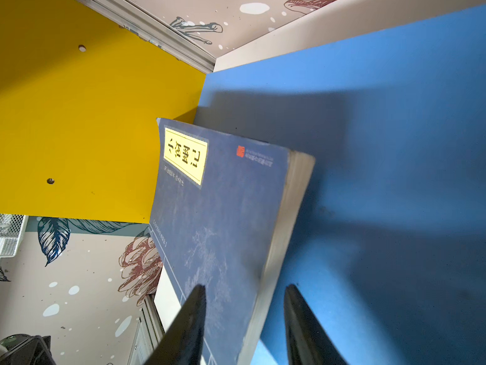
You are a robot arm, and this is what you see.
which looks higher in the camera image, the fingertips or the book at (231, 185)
The book at (231, 185).
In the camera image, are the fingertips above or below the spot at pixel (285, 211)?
Below.
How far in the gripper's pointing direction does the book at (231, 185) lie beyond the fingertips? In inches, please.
1.9
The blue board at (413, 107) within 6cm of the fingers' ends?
No.
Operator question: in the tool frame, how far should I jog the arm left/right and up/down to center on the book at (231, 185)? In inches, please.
left 0.2 and up 1.0
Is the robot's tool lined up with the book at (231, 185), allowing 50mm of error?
Yes.
